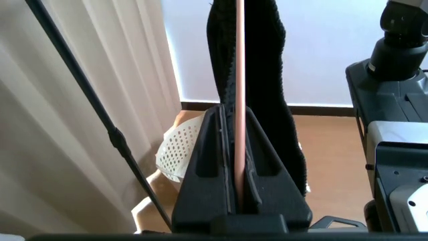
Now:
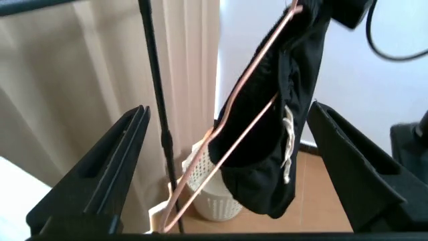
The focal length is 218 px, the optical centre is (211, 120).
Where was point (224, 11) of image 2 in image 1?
out of view
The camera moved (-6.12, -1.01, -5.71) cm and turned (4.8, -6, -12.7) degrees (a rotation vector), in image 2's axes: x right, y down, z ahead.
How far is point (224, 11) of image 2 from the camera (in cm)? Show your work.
In image 1: out of view, so can't triangulate
Depth ~ 112.4 cm
